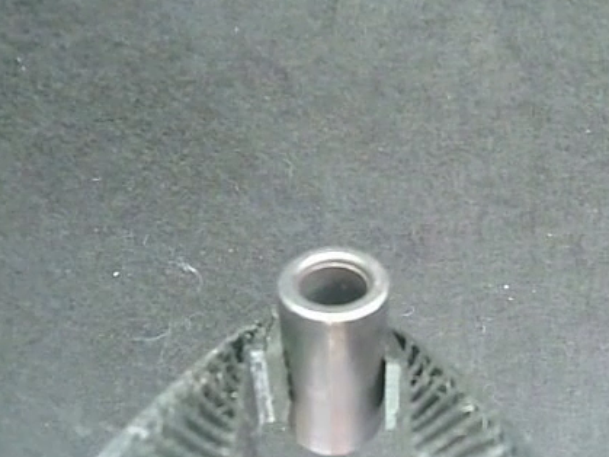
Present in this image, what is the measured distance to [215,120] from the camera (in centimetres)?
19.3

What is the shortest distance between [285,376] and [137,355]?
0.10 meters

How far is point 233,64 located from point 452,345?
0.11 m

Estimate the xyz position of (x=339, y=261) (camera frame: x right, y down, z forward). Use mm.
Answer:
(6, 6, 116)

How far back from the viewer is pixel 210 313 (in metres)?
0.20

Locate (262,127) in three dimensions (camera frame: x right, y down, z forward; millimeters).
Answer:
(-12, -29, 193)

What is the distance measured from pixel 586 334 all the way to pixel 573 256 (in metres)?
0.03

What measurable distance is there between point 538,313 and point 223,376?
0.417 ft

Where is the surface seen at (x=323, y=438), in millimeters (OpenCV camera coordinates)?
(4, 39, 122)

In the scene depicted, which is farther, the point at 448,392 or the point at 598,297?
the point at 598,297

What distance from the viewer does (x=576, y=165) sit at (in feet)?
0.64

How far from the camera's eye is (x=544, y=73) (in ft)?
0.63

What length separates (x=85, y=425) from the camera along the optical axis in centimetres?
20.5

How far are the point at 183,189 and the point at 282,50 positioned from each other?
0.162 ft

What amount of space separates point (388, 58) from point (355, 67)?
10 millimetres

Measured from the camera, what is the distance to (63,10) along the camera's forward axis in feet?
0.62

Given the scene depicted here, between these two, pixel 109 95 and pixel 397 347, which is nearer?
pixel 397 347

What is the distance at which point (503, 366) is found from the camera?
205 mm

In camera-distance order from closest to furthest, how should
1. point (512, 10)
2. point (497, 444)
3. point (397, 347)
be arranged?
point (497, 444) < point (397, 347) < point (512, 10)

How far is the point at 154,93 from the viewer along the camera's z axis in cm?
19.2

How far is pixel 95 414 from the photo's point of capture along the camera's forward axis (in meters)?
0.20

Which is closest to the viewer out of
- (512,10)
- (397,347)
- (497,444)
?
(497,444)
